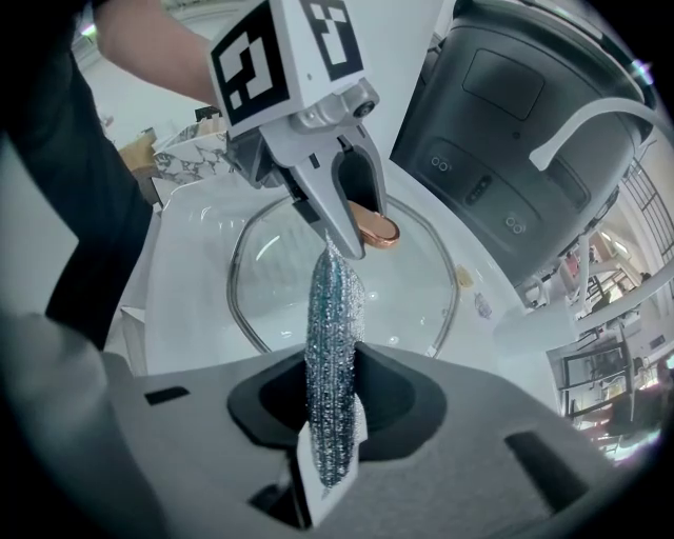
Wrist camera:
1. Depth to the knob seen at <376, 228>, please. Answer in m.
About 0.143 m
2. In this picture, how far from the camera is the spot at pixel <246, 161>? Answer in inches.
About 3.4 in
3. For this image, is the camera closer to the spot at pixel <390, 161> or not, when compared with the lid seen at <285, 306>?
No
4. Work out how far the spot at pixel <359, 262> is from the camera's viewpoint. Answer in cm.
About 21.6 cm
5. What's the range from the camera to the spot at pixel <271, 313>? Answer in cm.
About 16.5 cm
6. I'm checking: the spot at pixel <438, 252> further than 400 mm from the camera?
No
